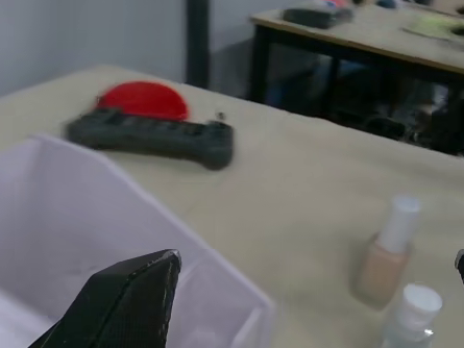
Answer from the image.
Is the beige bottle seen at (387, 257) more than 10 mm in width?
Yes.
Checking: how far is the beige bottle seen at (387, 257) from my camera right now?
343 mm.
